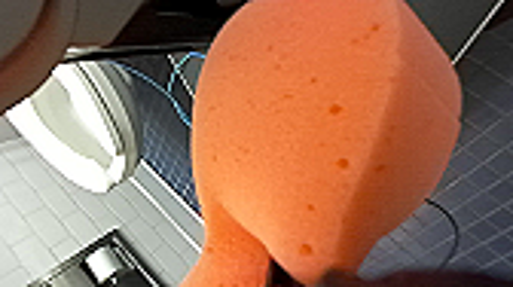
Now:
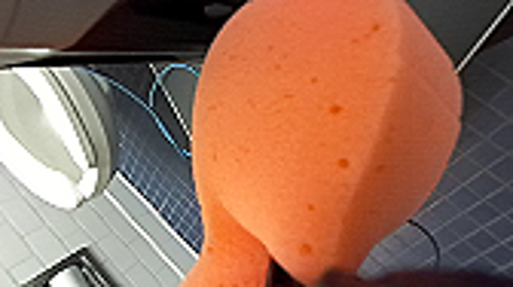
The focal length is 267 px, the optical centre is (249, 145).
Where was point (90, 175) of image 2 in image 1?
[117, 162]
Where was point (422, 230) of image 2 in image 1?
[441, 209]
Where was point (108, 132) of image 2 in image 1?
[132, 120]
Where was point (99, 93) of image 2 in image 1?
[122, 83]
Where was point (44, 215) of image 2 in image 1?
[77, 200]
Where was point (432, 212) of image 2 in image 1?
[449, 191]
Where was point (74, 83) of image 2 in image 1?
[99, 76]
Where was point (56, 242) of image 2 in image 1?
[90, 224]
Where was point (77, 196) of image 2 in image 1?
[108, 181]
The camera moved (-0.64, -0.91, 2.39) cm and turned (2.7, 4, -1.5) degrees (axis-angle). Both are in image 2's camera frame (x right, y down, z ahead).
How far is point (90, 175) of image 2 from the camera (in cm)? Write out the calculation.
Match in image 1: (117, 162)
Lens distortion: small
Without the rotation = (117, 162) rotated by (-2.7, -4, 1.5) degrees = (92, 172)
Disparity in y = 172 − 175 = -3 px, too small to triangulate
Estimated depth ≈ 64.9 cm
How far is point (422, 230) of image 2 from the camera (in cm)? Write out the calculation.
Match in image 1: (441, 209)
Lens distortion: small
Without the rotation = (441, 209) rotated by (-2.7, -4, 1.5) degrees = (414, 224)
Disparity in x = 414 − 422 = -8 px, too small to triangulate
Estimated depth ≈ 68.6 cm
